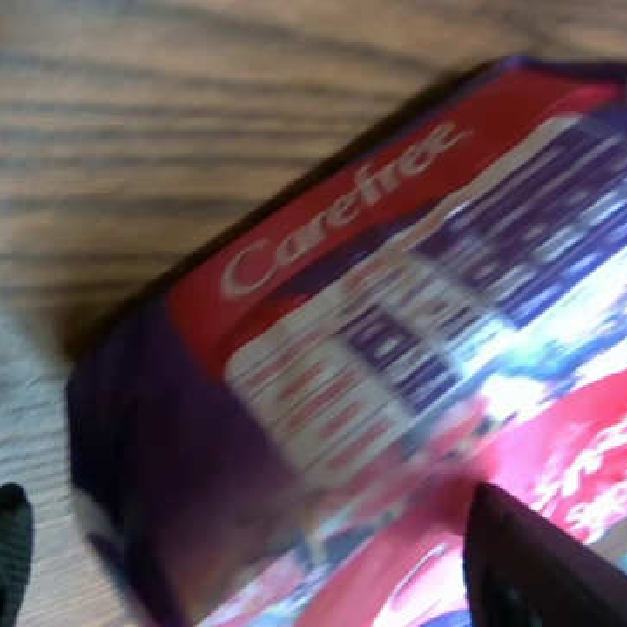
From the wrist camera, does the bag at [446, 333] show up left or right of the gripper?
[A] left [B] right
B
